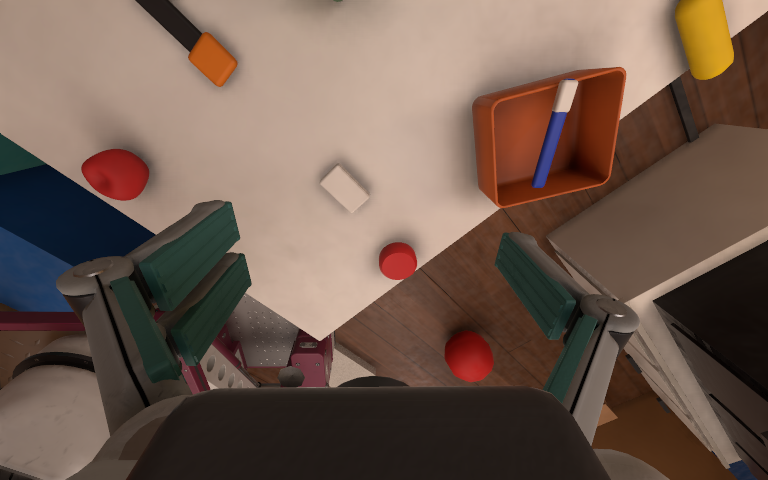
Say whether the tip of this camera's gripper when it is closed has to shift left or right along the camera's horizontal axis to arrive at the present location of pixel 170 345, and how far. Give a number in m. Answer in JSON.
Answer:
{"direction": "left", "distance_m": 0.065}

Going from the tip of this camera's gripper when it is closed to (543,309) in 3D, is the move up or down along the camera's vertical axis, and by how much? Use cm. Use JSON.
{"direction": "down", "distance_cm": 2.2}

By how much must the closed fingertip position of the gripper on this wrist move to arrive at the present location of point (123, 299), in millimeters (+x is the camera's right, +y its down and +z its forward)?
(-55, 11, -68)

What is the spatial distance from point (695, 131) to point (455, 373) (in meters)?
1.396

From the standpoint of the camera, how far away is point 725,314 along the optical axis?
73.8 centimetres

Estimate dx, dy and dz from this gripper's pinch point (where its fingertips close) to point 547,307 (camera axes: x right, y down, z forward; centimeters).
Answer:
(6.2, 2.0, -3.5)

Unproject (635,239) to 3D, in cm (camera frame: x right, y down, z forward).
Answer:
(88.0, -0.2, 97.6)

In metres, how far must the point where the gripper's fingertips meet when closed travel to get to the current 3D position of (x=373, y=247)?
0.258

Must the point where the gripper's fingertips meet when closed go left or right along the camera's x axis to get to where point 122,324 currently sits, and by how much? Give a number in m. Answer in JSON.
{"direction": "left", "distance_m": 0.049}

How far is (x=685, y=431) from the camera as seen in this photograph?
5.504 feet

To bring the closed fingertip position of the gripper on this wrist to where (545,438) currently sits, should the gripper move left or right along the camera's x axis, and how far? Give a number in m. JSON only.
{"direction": "right", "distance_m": 0.016}

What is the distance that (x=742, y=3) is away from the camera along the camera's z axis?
27.3cm

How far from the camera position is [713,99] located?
101.4 cm

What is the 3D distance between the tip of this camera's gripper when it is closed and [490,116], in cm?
20.1

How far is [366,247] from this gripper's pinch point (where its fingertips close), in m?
0.258

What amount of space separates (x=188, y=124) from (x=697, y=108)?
5.202 feet

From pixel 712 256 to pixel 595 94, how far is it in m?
0.909

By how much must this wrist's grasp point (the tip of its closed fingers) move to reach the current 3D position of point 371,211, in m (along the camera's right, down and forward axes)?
(-0.011, -0.040, 0.231)

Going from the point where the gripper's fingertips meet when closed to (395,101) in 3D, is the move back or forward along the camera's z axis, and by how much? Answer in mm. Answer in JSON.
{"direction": "forward", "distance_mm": 170}

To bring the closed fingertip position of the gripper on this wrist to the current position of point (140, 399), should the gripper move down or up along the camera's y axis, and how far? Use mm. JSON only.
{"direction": "down", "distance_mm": 25}
